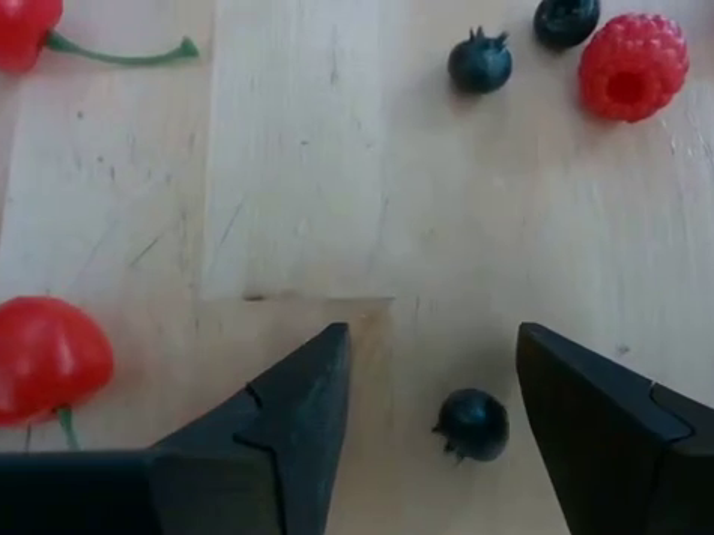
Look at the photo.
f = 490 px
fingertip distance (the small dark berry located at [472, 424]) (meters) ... 0.016
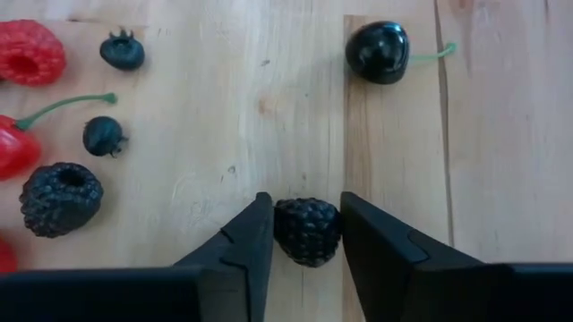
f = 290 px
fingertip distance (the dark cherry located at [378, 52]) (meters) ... 0.064
